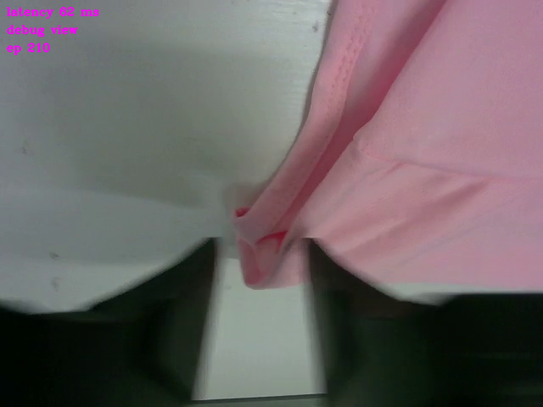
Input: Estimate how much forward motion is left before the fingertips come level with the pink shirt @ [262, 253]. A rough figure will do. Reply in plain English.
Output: About 10 millimetres, forward only.
